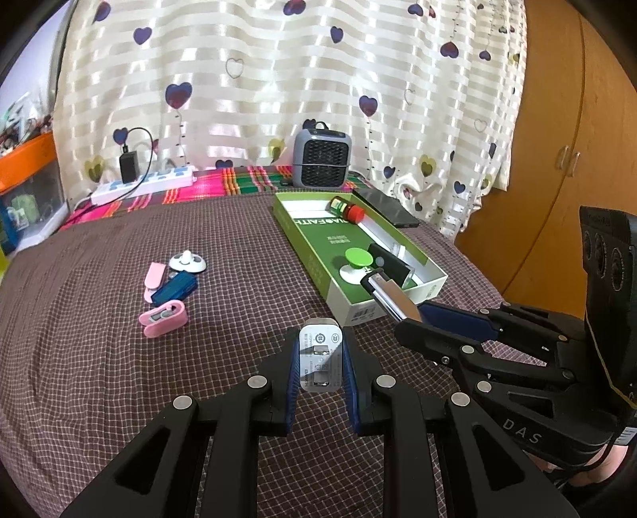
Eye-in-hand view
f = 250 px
- What is the distance between the point at (190,408) and the white plug charger at (321,359), measured point to point?
[A] 2.7cm [B] 5.9cm
- [B] 5.9cm
- So how far away from us is the point at (268,285) in this picture?
[A] 38.4cm [B] 26.1cm [C] 17.8cm [D] 12.1cm
- [B] 26.1cm
- How far is the point at (366,189) from where the picture was taken?
[A] 5.6cm [B] 11.8cm [C] 25.0cm [D] 52.9cm
- [D] 52.9cm
- What's the distance between the point at (369,361) and the point at (347,183)?
[A] 79.3cm [B] 55.5cm
- [B] 55.5cm
- i need the depth for the white plug charger at (321,359)
[A] 10.3cm [B] 22.6cm
- [A] 10.3cm
